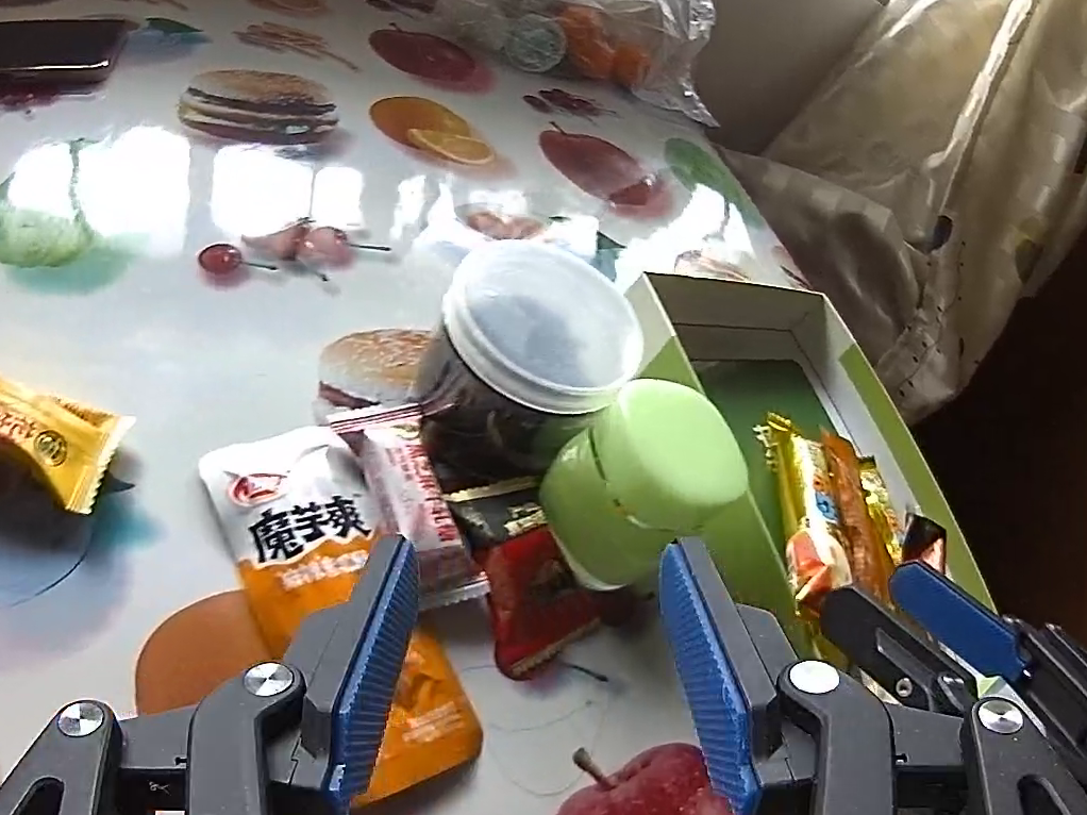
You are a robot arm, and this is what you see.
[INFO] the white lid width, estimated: 3 in
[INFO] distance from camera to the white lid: 8 in
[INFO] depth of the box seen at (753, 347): 14 in
